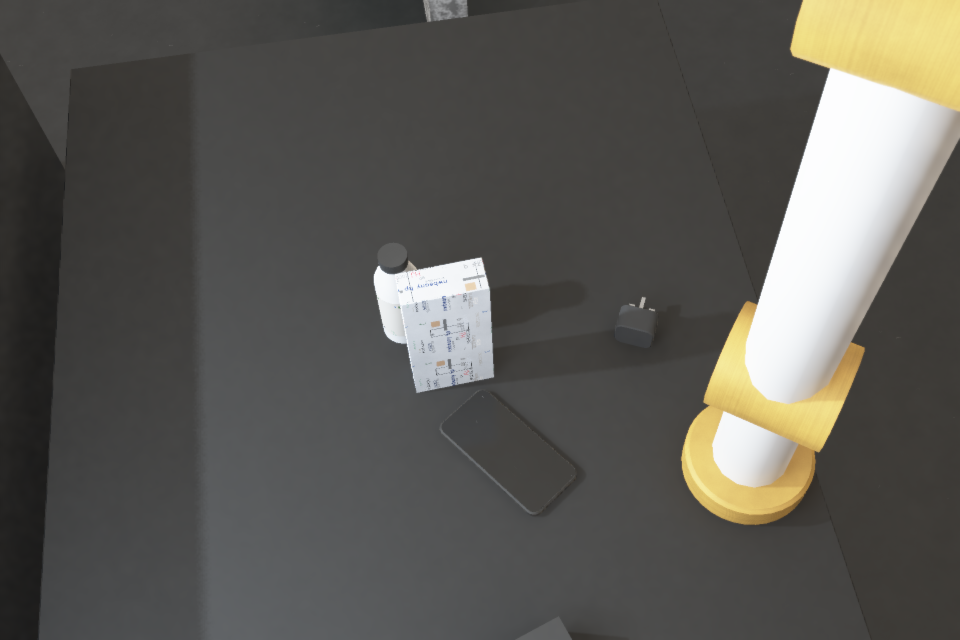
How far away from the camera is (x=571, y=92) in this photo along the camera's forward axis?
4.570 ft

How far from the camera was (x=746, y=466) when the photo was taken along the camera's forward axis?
103.9 centimetres

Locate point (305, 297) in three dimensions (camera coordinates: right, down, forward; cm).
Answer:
(-19.7, -2.5, 124.7)

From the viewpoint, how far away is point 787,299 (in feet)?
2.492

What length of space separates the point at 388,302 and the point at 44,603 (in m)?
0.445

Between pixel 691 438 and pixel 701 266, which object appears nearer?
pixel 691 438

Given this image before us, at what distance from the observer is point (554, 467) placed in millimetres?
1120

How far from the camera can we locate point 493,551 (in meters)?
1.085

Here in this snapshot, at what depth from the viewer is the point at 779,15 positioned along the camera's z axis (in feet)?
8.306

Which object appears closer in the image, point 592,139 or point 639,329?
point 639,329

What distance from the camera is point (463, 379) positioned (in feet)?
3.854

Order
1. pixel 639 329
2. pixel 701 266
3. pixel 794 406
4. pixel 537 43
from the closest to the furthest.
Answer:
pixel 794 406 → pixel 639 329 → pixel 701 266 → pixel 537 43

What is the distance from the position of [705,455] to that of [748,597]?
14.0cm

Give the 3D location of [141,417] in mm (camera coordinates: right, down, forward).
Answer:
(-360, 104, 1175)

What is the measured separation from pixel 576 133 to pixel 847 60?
0.863 m

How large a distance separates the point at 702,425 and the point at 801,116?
57.18 inches

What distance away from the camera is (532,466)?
3.680 ft
